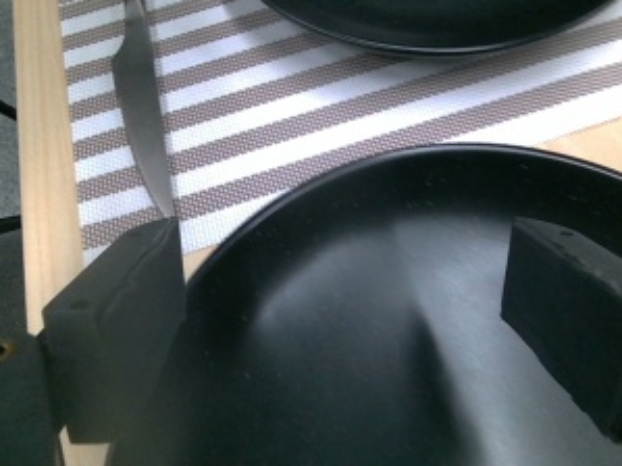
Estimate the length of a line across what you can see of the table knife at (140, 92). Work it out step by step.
Real size ≈ 2.0 cm
Opposite edges: (117, 95), (157, 90)
Size in the image = √((157 - 117)² + (95 - 90)²) = 40 px
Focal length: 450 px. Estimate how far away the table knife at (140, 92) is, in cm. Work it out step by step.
Distance = focal length · real size / size in the image = 450 · 2.0 / 40 = 22.5 cm
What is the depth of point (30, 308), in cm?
18.4
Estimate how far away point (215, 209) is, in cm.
19.3
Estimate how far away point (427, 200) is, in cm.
15.6
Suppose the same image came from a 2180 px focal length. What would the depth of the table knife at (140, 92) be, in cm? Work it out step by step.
Distance = focal length · real size / size in the image = 2180 · 2.0 / 40 = 109.0 cm
